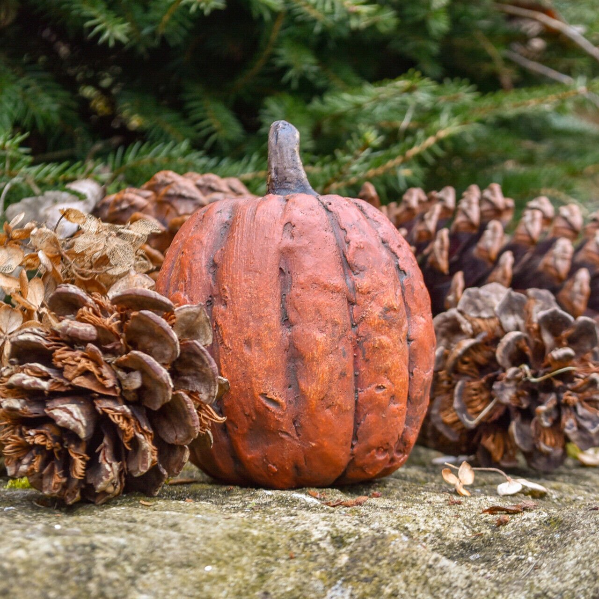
Operator: how big is the pumpkin stem @ (286, 161) lengthwise
A rough figure will do.
Robot: approx. 2 centimetres
Operator: Which object has the greater depth, the decorative pumpkin figurine or the pine cone @ (167, 202)?
Robot: the pine cone
Operator: Estimate the distance between the camera and the pumpkin stem @ (286, 161). A rough figure will do.
Robot: approx. 31 centimetres
Operator: Report the longest visible dimension of the decorative pumpkin figurine. A rough figure will do.
Robot: approx. 10 centimetres
